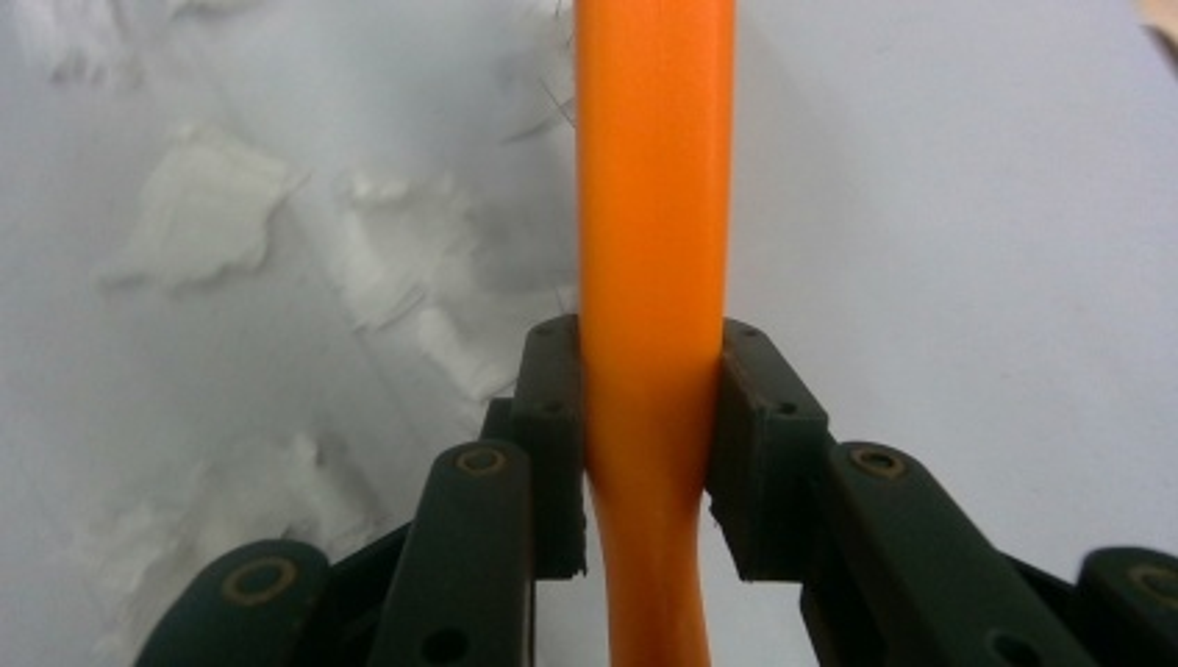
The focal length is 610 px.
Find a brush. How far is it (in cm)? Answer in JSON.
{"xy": [654, 209], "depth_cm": 8.3}
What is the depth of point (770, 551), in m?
0.079
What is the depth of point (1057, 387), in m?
0.201
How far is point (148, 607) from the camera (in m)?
0.157
